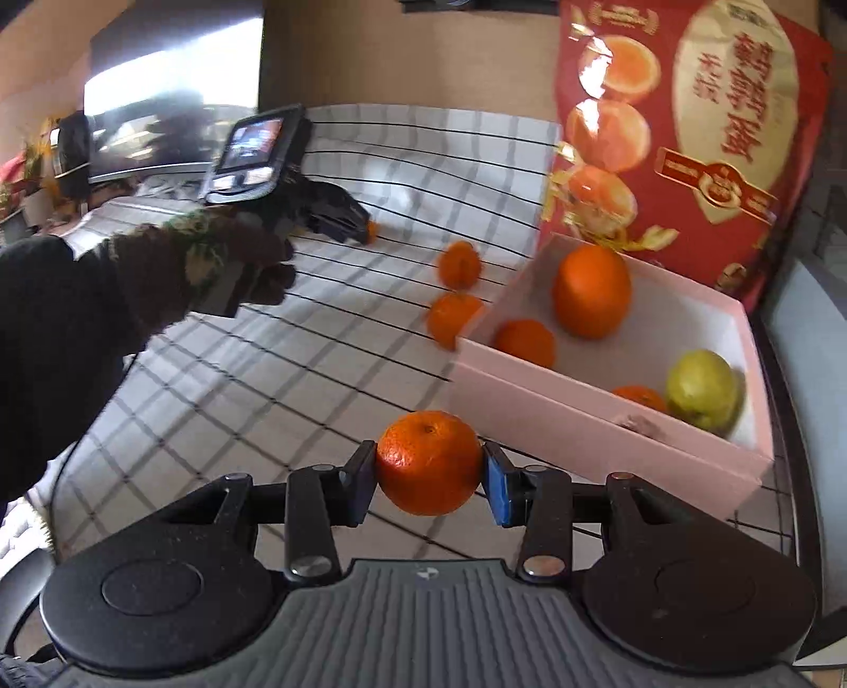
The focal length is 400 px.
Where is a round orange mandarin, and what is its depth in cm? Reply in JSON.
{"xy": [427, 462], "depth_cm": 11.4}
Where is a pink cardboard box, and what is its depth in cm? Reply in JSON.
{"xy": [609, 440], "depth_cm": 19.7}
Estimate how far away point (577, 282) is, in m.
0.30
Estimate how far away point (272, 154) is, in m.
0.27
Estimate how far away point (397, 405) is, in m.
0.27
